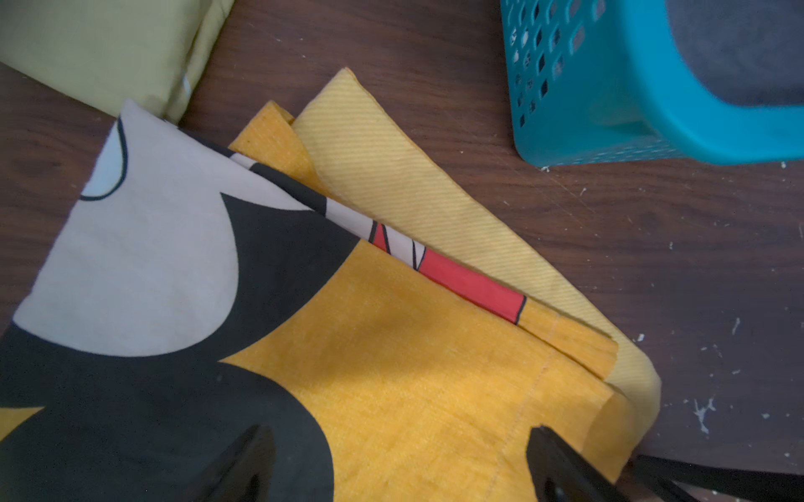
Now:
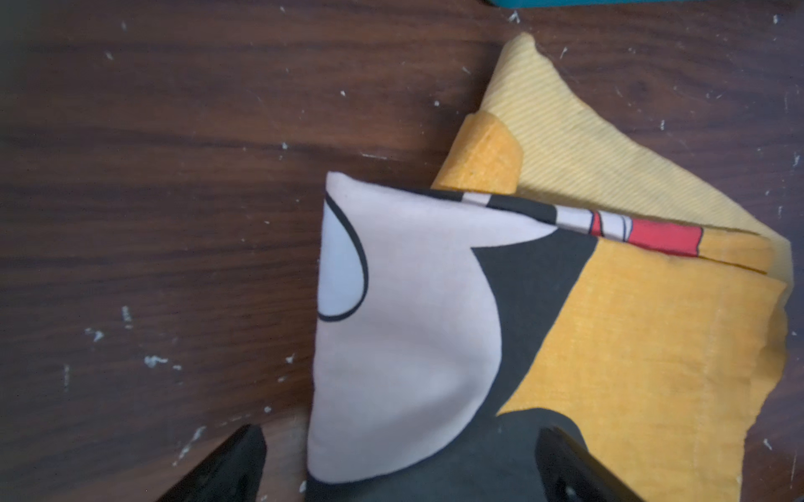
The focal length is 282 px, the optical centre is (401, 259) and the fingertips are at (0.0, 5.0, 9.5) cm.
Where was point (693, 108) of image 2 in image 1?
[701, 234]
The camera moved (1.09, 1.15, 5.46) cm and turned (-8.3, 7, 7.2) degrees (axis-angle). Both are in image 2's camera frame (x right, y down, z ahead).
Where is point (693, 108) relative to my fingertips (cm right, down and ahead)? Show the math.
Same point in image 1: (701, 234)
Lens distortion: small
Corrected for the turn = (701, 234) rotated by (8.3, -7, -7.2) degrees = (636, 164)
Parallax in x = 636 − 693 = -57 px
Pixels from centre = 636 − 401 = 235 px
Depth = (focal length × move right − pixels from centre × move ahead) / parallax = (282 × 1.09 − 235 × 5.46) / (-57) = (307.38 − 1283.1) / (-57) = -975.72 / (-57) = 17.1 cm
Right of the camera ≈ 17.8 cm
Down from the camera ≈ -8.6 cm
Offset = (right, down, depth) − fingertips = (17.8, -8.6, 17.1) − (0.0, 5.0, 9.5) = (17.8, -13.6, 7.6) cm
Is that point where the fingertips would close? no
